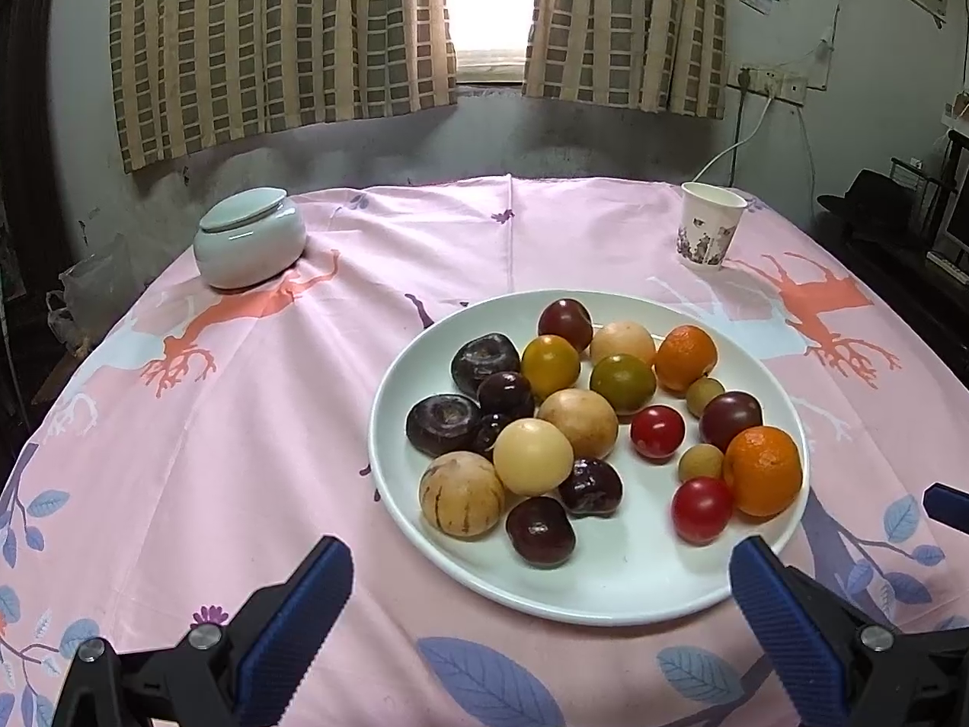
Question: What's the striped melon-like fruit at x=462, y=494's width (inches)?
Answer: Something like 1.6 inches.

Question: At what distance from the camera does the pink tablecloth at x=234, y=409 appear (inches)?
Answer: Estimated at 11.5 inches.

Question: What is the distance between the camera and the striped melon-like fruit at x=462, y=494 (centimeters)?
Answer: Its depth is about 20.9 centimeters.

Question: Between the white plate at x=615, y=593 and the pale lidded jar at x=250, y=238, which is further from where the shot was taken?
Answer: The pale lidded jar sits farther back.

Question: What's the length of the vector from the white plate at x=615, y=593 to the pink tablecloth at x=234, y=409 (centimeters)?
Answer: Estimated: 28.7 centimeters.

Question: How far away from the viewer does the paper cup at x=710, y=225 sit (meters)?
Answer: Close to 0.431 meters.

